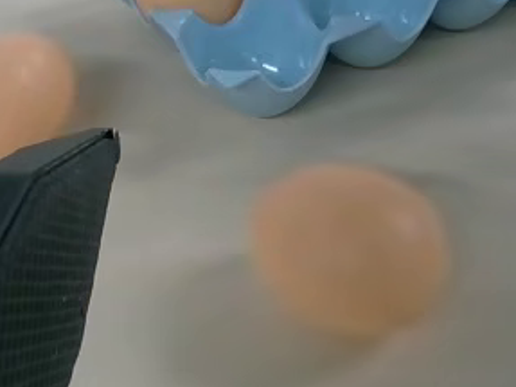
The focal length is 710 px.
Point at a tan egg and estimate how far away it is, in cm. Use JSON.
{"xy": [351, 243], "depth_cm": 17.2}
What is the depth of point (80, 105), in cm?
24.8
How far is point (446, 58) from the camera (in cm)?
26.8
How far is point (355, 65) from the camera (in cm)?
25.9
